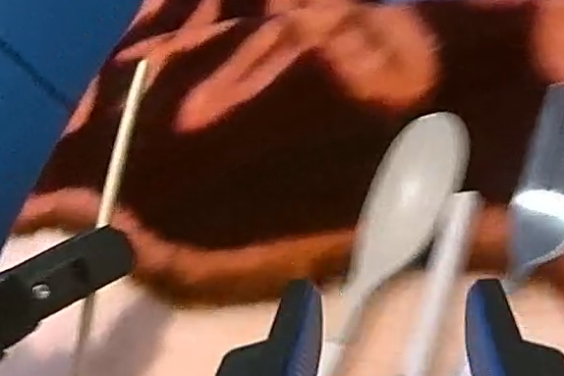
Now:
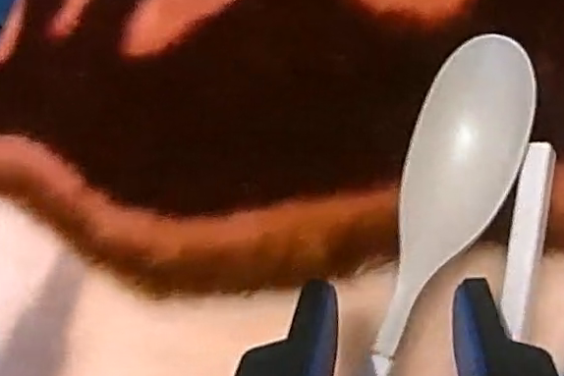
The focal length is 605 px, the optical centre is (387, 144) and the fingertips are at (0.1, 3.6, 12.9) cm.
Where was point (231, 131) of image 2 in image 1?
[250, 187]
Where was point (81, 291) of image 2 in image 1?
[125, 303]
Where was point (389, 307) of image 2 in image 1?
[341, 318]
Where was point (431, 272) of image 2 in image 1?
[369, 291]
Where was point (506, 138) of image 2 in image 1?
[439, 189]
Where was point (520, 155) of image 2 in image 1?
[449, 202]
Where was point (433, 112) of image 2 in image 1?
[386, 171]
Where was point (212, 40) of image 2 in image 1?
[243, 120]
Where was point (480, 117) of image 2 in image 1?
[421, 174]
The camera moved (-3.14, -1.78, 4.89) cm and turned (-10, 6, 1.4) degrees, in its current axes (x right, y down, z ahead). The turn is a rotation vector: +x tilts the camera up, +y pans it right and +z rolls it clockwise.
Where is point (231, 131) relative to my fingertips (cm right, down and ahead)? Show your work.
Same point in image 1: (250, 187)
Lens distortion: small
With the camera's turn undone = (250, 187) rotated by (10, -6, -1.4) degrees = (181, 85)
Disparity in x = 181 - 231 = -50 px
Pixels from centre = 181 - 387 = -206 px
Depth = (focal length * move right - pixels from centre * move ahead) / disparity = (605 * (-3.14) - (-206) * 4.89) / (-50) = (-1899.7 - (-1007.34)) / (-50) = -892.36 / (-50) = 17.8 cm
Right of the camera = (x - centre x) * depth / focal length = (231 - 387) * 17.8 / 605 = -4.6 cm
Down from the camera = (y - centre y) * depth / focal length = (131 - 144) * 17.8 / 605 = -0.4 cm
From the fingertips = (right, down, depth) - fingertips = (-4.6, -0.4, 17.8) - (0.1, 3.6, 12.9) = (-4.7, -4.0, 4.9) cm
Is that point where the fingertips would close? no
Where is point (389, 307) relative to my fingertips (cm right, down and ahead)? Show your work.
Same point in image 1: (341, 318)
Lens distortion: small
With the camera's turn undone = (341, 318) rotated by (10, -6, -1.4) degrees = (282, 211)
Disparity in x = 282 - 389 = -107 px
Pixels from centre = 282 - 387 = -105 px
Depth = (focal length * move right - pixels from centre * move ahead) / disparity = (605 * (-3.14) - (-105) * 4.89) / (-107) = (-1899.7 - (-513.45)) / (-107) = -1386.25 / (-107) = 13.0 cm
Right of the camera = (x - centre x) * depth / focal length = (389 - 387) * 13.0 / 605 = 0.0 cm
Down from the camera = (y - centre y) * depth / focal length = (307 - 144) * 13.0 / 605 = 3.5 cm
From the fingertips = (right, down, depth) - fingertips = (0.0, 3.5, 13.0) - (0.1, 3.6, 12.9) = (-0.1, -0.1, 0.1) cm
Is that point where the fingertips would close? yes
